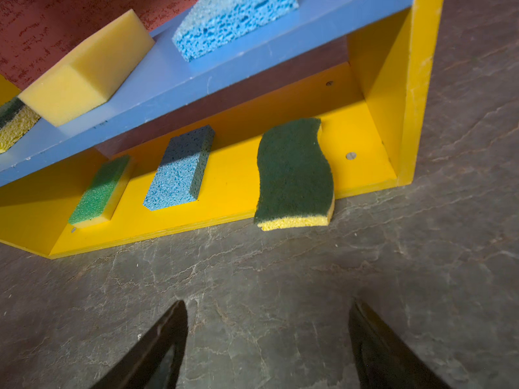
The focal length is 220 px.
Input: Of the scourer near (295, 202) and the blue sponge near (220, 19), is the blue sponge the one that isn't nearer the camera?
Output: no
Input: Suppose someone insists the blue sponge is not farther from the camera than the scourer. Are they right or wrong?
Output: right
